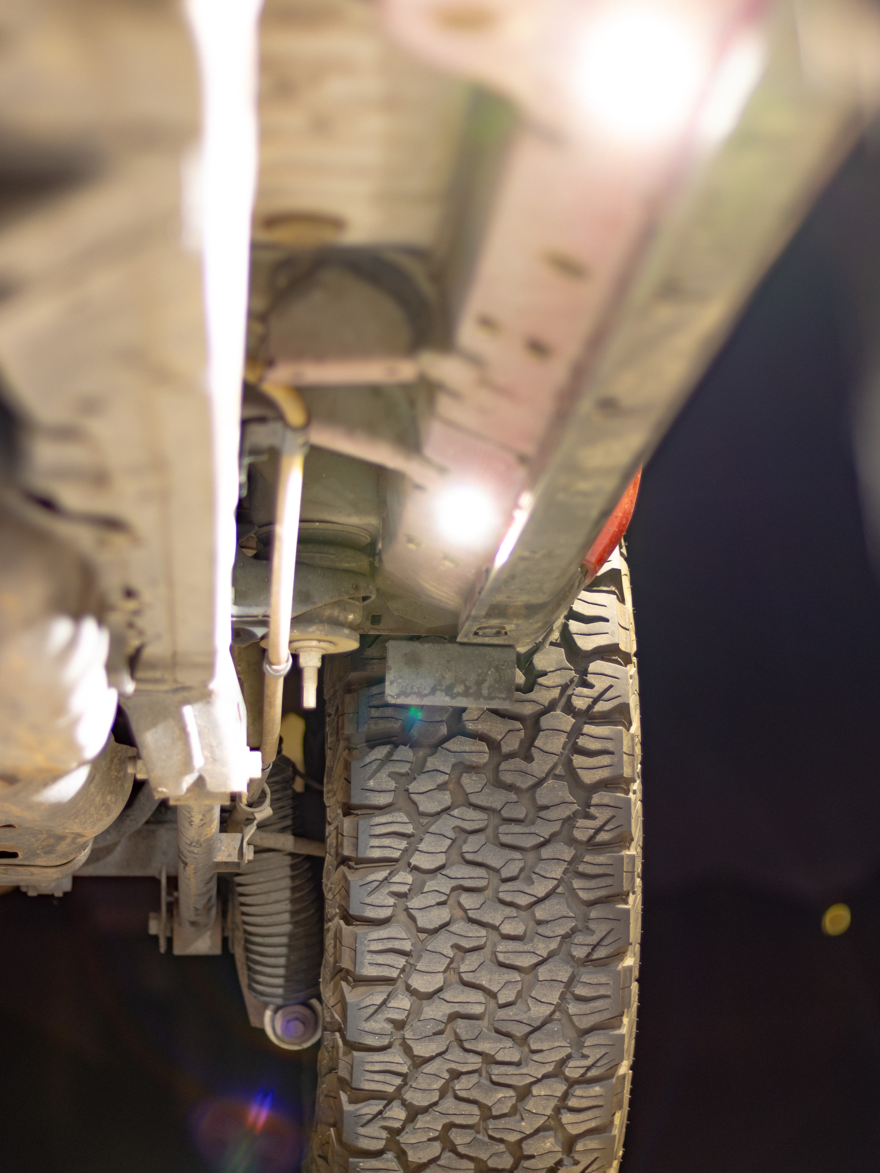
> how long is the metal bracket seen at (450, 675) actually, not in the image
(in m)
0.10
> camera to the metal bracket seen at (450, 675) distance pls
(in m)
1.24
